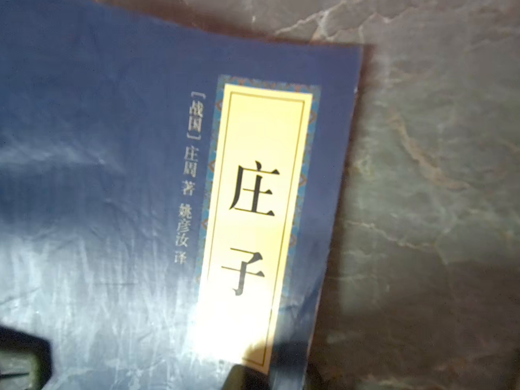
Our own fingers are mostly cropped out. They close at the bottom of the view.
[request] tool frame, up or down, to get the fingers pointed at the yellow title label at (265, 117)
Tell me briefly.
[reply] Move up.
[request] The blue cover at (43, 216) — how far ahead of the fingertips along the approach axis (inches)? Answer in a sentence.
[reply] The forward offset of the blue cover at (43, 216) from the gripper's fingertips along the tool axis is 0.9 inches.
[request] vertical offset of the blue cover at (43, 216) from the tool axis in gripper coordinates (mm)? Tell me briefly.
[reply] It's 51 millimetres up in the gripper's frame.
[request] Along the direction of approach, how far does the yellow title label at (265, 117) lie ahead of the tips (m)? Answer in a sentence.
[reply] The remaining forward travel before the fingers are even with the yellow title label at (265, 117) is 0.031 metres.
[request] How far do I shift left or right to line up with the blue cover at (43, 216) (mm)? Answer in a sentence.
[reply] Centering the tool tip on the blue cover at (43, 216) calls for a sideways translation of 81 millimetres left.
